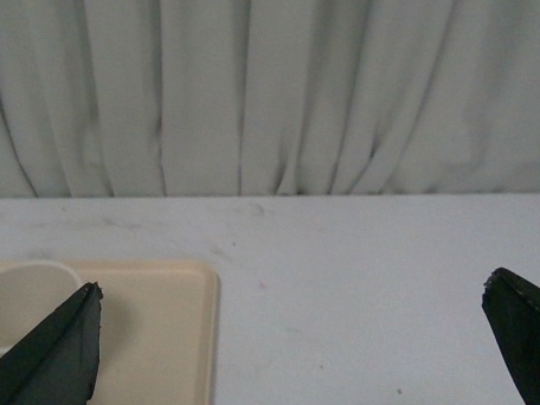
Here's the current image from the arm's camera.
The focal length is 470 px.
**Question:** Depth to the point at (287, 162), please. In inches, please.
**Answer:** roughly 23.4 inches

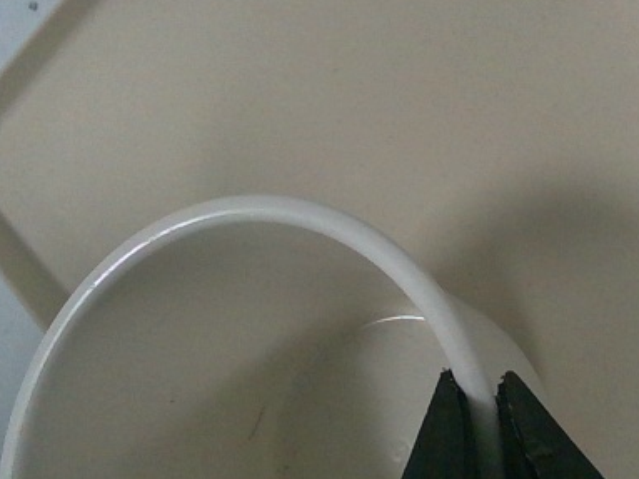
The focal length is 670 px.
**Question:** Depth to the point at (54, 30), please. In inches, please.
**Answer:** roughly 11.2 inches

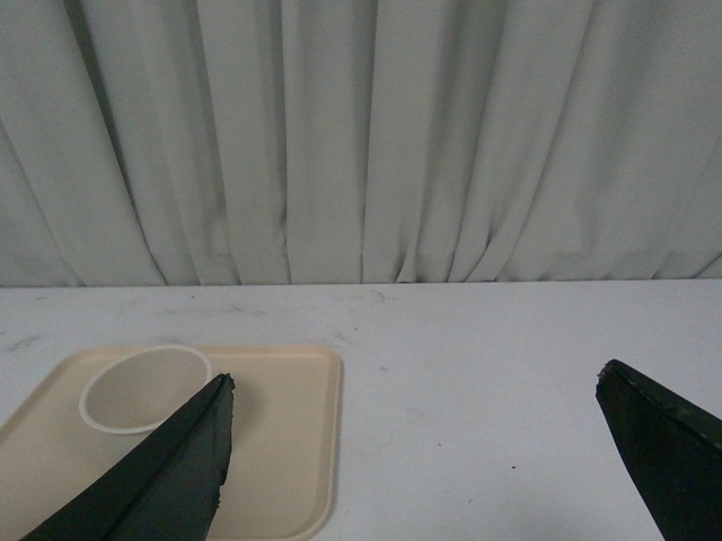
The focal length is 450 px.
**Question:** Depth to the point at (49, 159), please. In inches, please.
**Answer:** roughly 19.9 inches

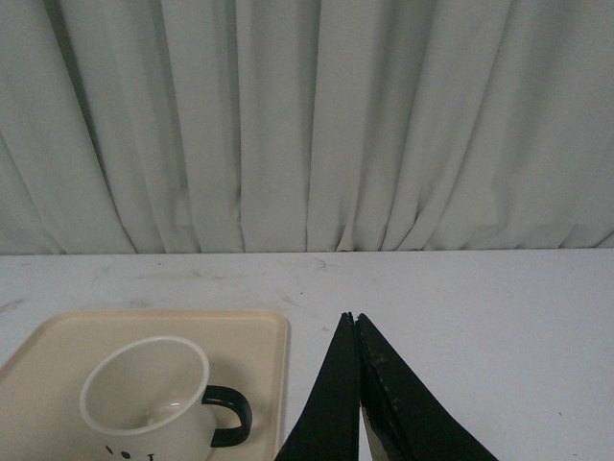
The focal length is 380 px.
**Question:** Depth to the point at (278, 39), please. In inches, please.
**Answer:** roughly 16.6 inches

